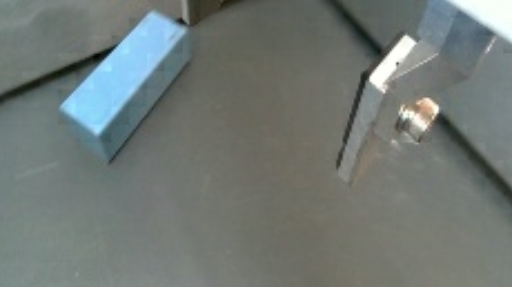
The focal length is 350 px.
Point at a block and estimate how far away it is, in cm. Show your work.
Location: (128, 83)
Edges: (85, 133), (174, 22)
Apparent size = √((174 - 85)² + (133 - 22)²) = 142 px
Real size ≈ 10.1 cm
Distance = focal length × real size / apparent size = 350 × 10.1 / 142 = 24.9 cm
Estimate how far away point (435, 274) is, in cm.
21.2
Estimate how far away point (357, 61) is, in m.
0.306
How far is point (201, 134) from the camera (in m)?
0.267
